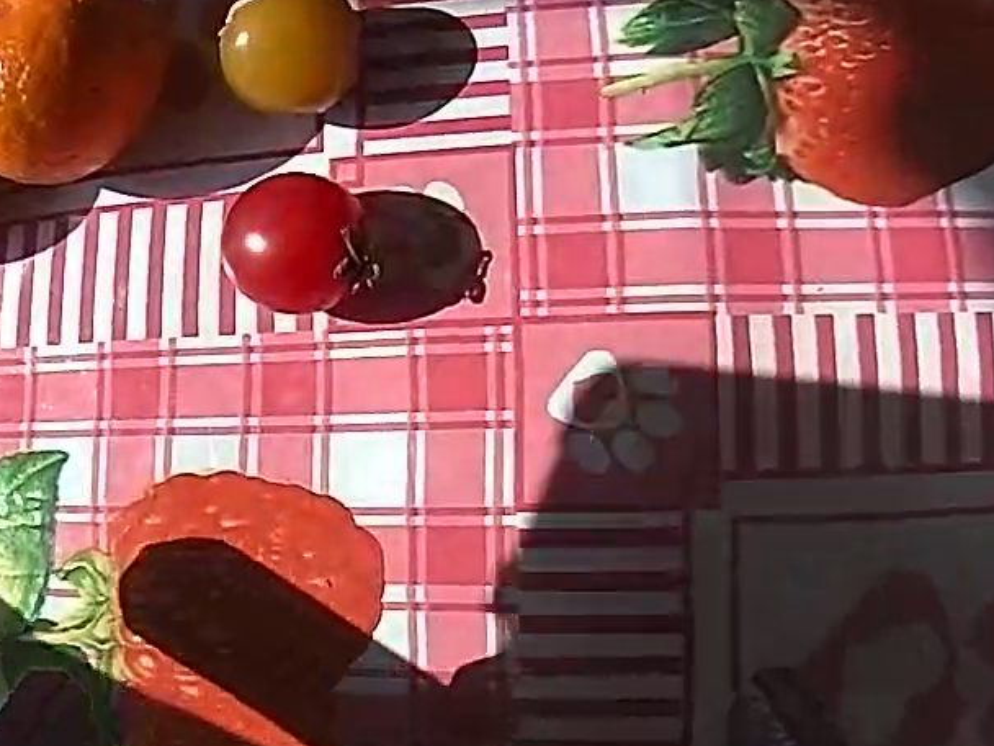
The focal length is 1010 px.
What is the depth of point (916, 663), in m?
0.14
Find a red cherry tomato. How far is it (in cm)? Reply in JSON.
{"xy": [291, 231], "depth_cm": 14.3}
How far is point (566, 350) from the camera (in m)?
0.15
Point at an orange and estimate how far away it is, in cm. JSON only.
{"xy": [46, 76], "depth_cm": 14.0}
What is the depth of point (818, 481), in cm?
14.1
